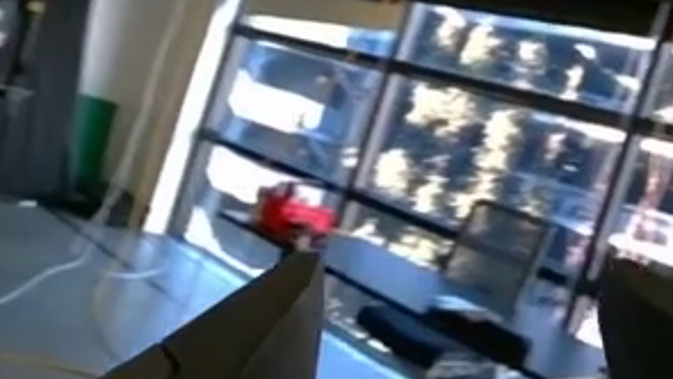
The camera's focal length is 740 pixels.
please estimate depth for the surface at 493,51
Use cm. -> 405.2
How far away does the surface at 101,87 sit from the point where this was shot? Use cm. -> 508.8
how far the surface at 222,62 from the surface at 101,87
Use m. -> 0.842
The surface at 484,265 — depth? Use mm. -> 3238
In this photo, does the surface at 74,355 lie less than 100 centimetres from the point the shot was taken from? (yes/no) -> No.
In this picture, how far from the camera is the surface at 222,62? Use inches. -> 210.7
